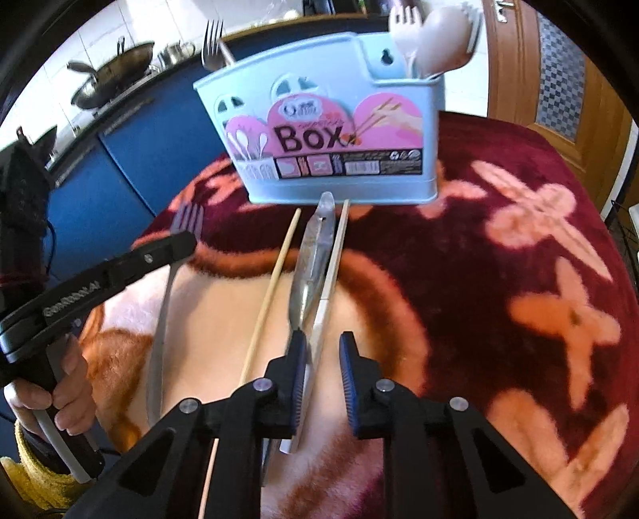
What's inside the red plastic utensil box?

The box is light blue; it holds utensils.

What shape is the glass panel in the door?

It is a tall panel with a curved edge.

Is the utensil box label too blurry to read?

No, its large text is clear.

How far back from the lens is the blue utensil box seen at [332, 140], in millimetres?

162

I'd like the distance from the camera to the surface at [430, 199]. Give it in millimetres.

188

